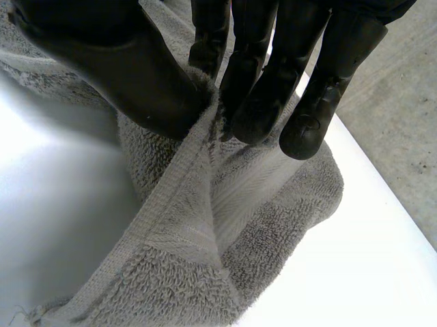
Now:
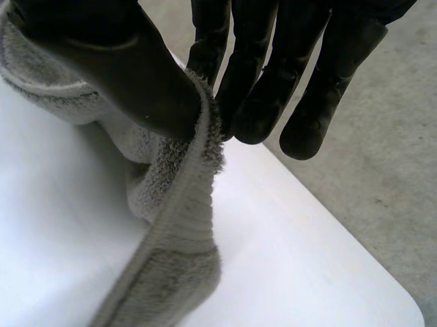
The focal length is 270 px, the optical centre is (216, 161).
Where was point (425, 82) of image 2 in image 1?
out of view
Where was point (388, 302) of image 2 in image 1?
out of view
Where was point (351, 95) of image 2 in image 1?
out of view
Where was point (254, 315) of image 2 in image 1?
out of view
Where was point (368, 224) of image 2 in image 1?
out of view
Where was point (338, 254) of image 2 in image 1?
out of view
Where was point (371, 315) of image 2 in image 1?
out of view
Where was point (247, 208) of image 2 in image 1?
[357, 218]
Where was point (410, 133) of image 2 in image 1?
out of view
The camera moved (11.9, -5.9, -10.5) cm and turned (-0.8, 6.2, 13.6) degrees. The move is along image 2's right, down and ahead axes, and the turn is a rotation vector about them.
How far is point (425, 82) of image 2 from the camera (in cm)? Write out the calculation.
Same point in image 1: out of view, so can't triangulate
Depth ≈ 53.0 cm
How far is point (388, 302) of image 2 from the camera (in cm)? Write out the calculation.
Same point in image 1: out of view, so can't triangulate
Depth ≈ 55.5 cm
